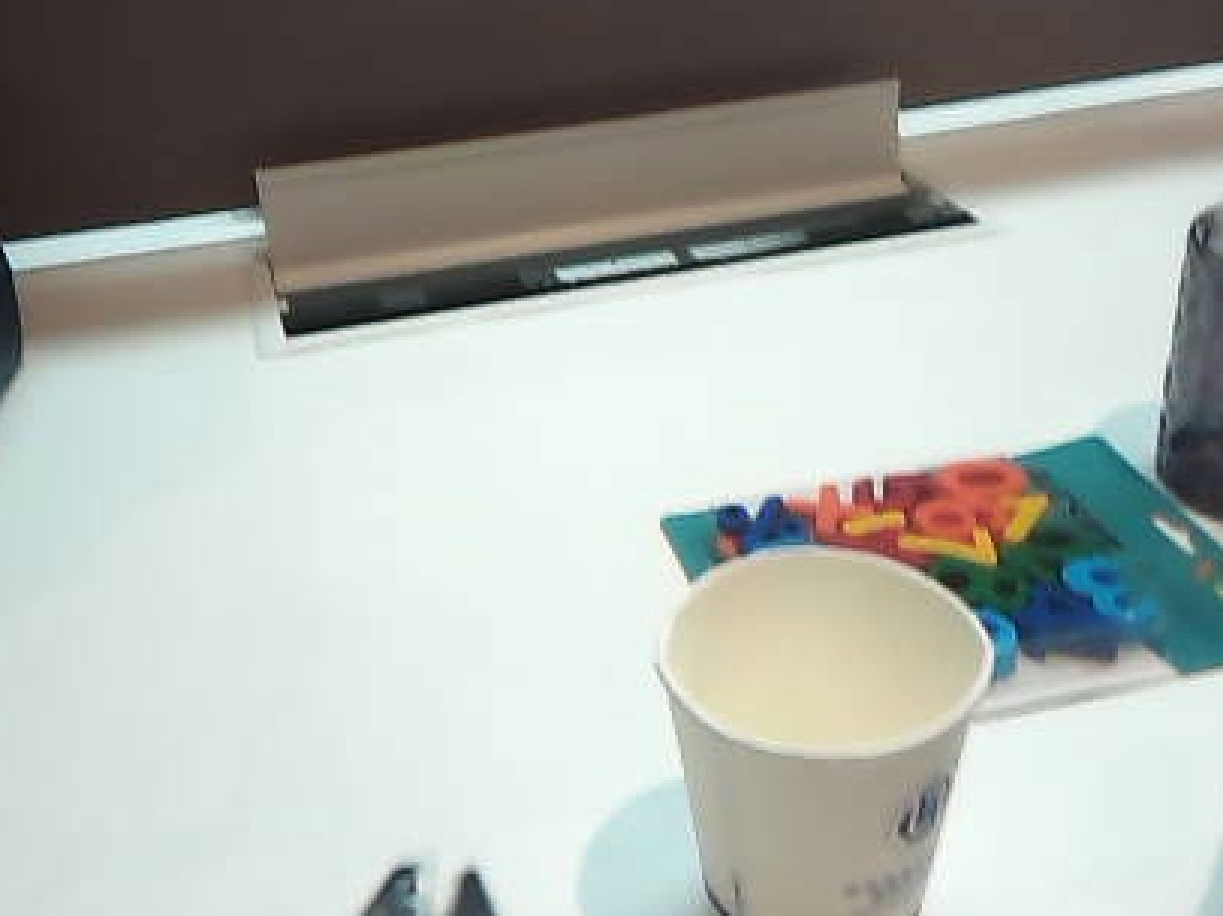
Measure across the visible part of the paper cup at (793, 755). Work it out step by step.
Actual span ≈ 6.3 cm
Opposite edges: (672, 719), (946, 802)
Span in the image = √((946 - 672)² + (802 - 719)²) = 286 px
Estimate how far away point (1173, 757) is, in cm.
39.0
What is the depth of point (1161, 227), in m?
0.717
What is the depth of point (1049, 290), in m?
0.659
